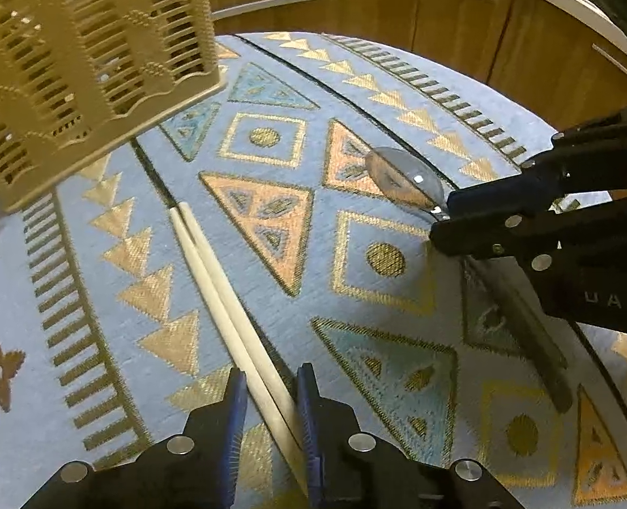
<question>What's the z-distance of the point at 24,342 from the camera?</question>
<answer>12.6 cm</answer>
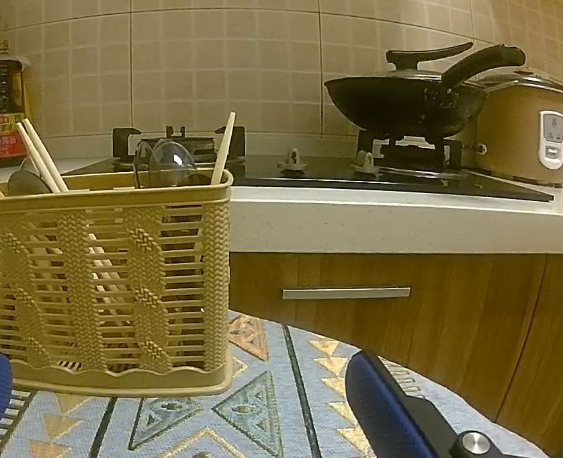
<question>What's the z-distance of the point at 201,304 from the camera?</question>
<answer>25.5 cm</answer>
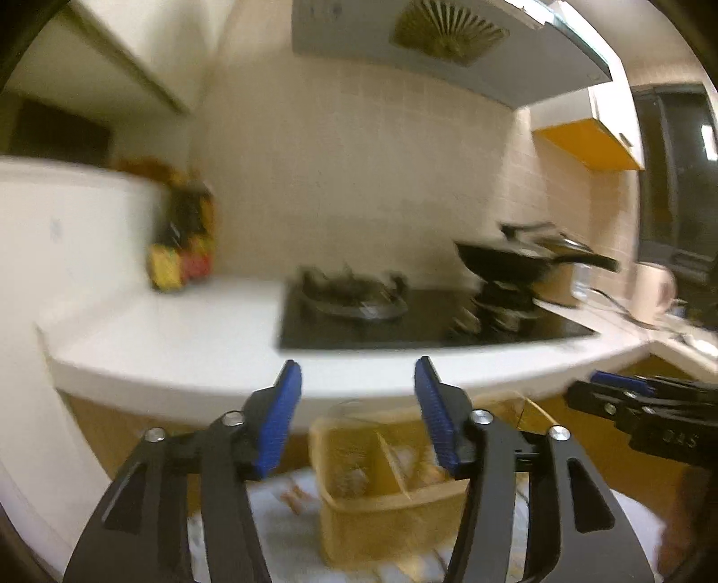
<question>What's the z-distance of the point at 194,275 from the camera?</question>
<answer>59.0 cm</answer>
